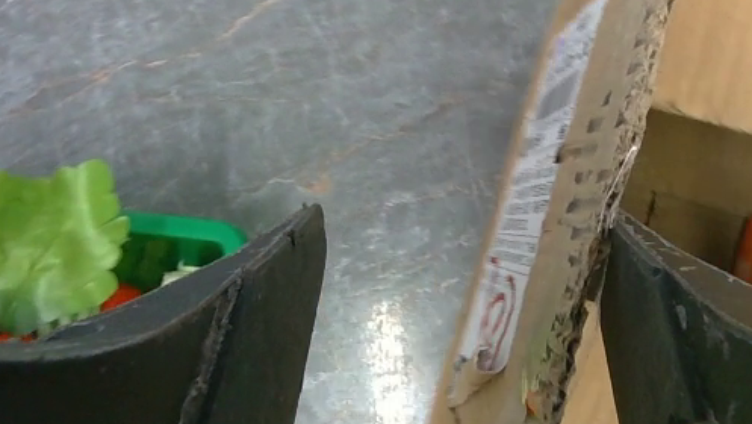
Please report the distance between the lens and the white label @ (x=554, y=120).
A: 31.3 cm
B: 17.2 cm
B
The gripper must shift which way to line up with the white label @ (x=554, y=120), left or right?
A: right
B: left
A
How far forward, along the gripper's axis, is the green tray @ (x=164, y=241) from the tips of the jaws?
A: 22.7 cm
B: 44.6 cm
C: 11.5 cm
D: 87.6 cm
C
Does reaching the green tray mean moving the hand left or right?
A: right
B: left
B
